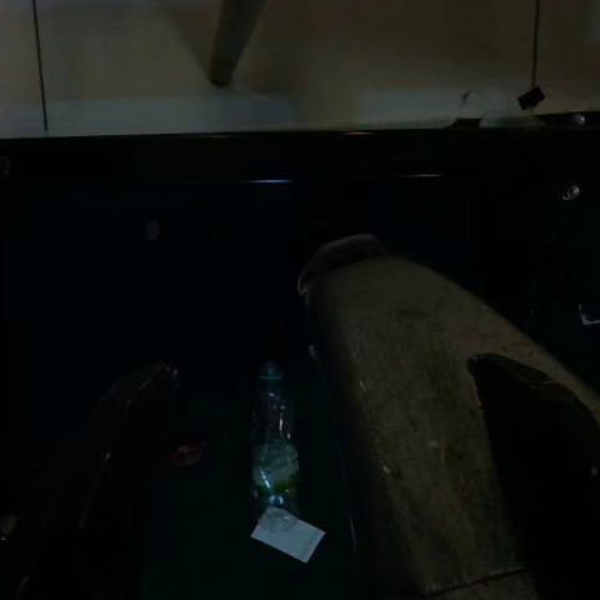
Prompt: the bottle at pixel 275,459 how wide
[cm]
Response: 4.2 cm

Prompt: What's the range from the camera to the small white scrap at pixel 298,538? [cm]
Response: 53.8 cm

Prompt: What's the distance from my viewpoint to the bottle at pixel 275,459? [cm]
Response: 52.5 cm

